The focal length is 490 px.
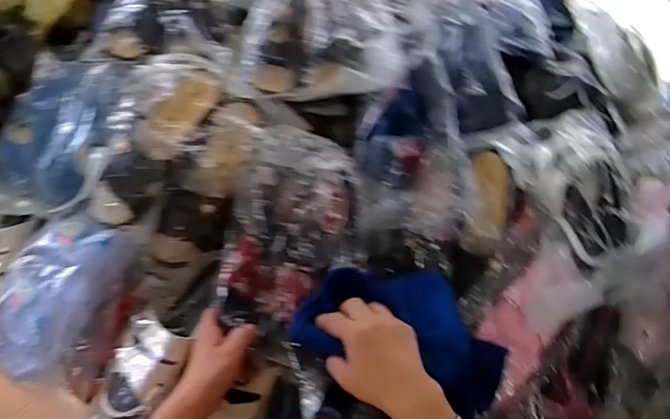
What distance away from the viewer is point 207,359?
468mm

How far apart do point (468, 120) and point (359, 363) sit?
0.365 meters

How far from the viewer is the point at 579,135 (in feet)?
2.093

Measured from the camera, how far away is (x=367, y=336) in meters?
0.456

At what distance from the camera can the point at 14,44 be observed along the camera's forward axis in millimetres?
603

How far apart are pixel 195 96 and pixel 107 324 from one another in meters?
0.310

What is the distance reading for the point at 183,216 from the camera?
1.951 ft

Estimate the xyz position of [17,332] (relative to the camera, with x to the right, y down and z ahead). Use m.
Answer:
(-0.366, 0.158, 0.487)

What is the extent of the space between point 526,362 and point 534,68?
1.533 ft

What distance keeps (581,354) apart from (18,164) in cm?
83.4

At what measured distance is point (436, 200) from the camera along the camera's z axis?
61.8cm

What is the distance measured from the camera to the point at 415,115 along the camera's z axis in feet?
2.073

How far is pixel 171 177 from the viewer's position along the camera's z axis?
576 mm

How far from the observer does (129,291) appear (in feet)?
1.814

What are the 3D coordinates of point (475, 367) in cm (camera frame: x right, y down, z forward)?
(17.5, 17.9, 54.0)

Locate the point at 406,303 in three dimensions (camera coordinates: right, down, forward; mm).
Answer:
(84, 105, 550)

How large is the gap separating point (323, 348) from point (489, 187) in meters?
0.311

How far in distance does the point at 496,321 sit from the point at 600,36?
0.625 metres
